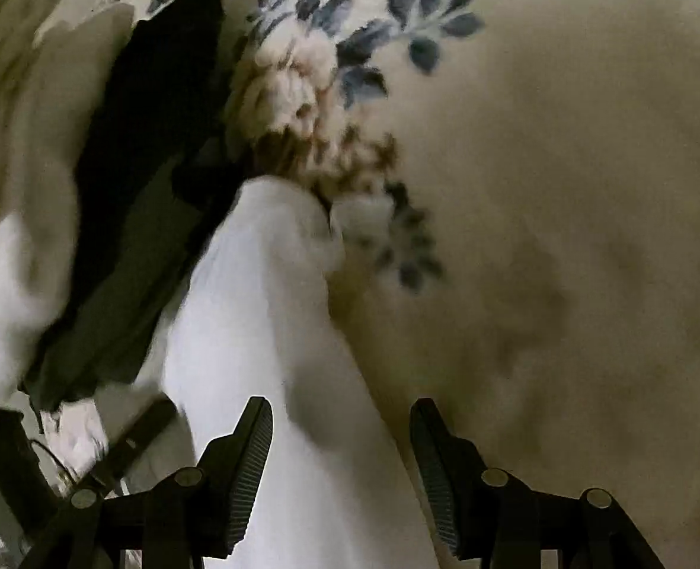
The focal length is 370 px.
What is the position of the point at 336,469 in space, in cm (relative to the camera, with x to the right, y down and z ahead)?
(-0.5, 6.9, 12.5)

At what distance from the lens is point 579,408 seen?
0.094m

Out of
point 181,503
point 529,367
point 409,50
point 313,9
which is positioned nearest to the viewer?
point 181,503

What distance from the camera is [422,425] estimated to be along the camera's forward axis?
9.8 centimetres

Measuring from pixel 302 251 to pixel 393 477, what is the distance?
97 mm

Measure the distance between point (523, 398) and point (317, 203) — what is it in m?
0.113

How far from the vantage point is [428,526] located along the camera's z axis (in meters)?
0.117

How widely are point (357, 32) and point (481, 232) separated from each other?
11.6cm

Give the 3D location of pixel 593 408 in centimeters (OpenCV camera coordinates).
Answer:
(7.7, 3.7, 9.1)

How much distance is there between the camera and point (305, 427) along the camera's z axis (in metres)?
0.132

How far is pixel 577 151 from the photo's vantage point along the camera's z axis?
0.098 metres

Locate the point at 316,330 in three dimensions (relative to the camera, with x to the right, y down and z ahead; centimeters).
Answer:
(-1.3, 1.8, 14.3)

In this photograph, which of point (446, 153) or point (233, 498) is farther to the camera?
point (446, 153)

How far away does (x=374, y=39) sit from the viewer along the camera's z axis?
142 mm

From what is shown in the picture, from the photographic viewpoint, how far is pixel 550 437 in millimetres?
98

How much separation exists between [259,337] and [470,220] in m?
0.095

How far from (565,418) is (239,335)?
5.29 inches

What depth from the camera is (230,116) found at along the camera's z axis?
0.199 meters

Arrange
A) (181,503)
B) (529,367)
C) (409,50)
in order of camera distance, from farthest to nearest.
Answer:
(409,50), (529,367), (181,503)

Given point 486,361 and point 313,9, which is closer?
point 486,361

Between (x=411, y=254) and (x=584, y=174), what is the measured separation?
0.069 metres

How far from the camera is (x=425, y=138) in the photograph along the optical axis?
13.0 centimetres
